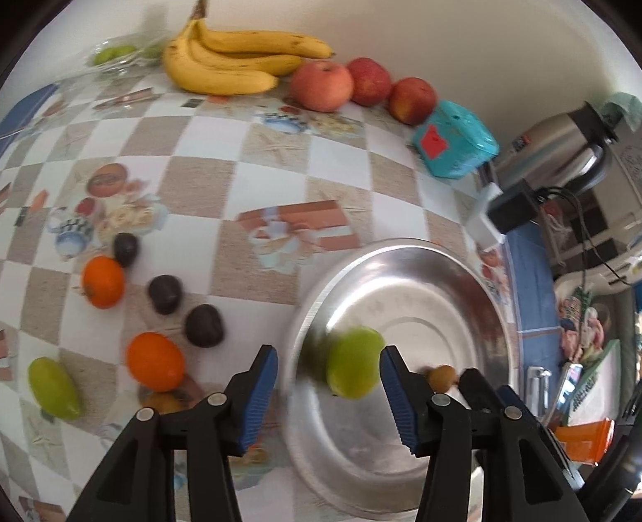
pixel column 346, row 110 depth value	301mm
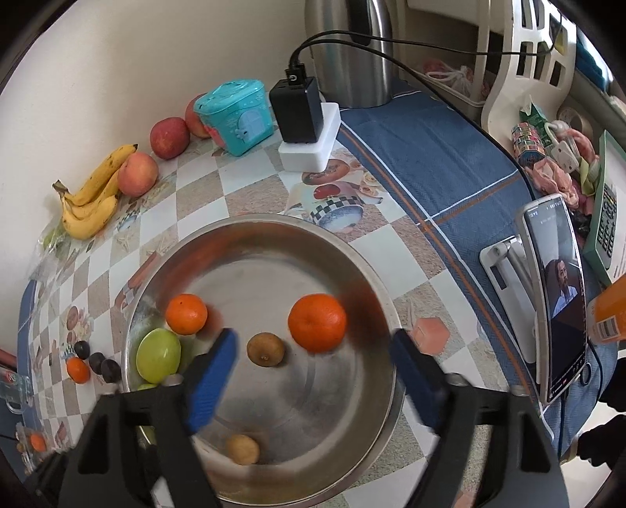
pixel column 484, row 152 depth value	228mm
